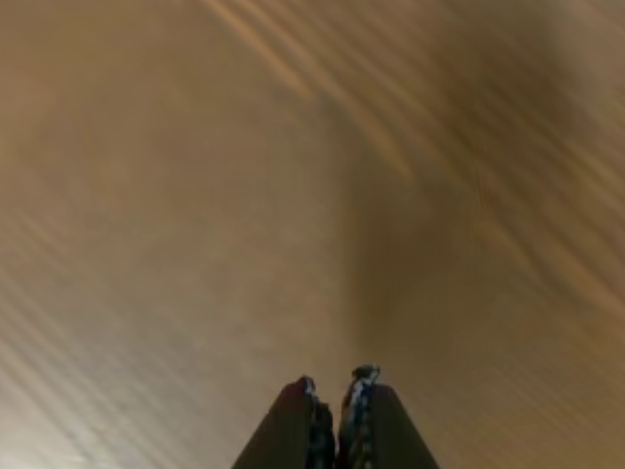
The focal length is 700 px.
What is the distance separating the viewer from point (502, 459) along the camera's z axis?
0.309 m

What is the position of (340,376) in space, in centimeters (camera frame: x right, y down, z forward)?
(1.3, 6.2, 30.9)

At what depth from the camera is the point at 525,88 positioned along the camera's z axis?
34.4 centimetres

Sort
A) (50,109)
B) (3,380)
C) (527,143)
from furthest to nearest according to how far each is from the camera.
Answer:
(527,143) → (50,109) → (3,380)

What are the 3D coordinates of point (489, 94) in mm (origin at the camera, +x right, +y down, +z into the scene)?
(89, -70, 341)

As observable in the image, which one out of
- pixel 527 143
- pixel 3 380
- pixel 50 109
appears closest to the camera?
pixel 3 380

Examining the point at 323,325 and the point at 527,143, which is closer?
the point at 323,325

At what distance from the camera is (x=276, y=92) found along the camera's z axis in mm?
329

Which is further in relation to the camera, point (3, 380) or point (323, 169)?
point (323, 169)

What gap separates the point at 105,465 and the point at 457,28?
260 millimetres

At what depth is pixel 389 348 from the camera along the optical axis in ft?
1.027

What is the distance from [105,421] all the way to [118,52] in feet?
0.543

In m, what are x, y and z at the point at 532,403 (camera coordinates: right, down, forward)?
(0.100, 0.076, 0.315)

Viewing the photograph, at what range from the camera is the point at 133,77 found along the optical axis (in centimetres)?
32.3

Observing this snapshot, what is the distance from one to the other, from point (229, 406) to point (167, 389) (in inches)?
1.06

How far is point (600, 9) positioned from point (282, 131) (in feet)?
0.610

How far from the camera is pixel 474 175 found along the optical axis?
332mm

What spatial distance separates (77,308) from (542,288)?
210 mm

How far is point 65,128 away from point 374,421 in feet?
0.884

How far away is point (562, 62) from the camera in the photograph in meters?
0.348

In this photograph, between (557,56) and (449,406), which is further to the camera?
(557,56)

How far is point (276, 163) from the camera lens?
323mm

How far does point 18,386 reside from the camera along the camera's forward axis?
0.968 feet
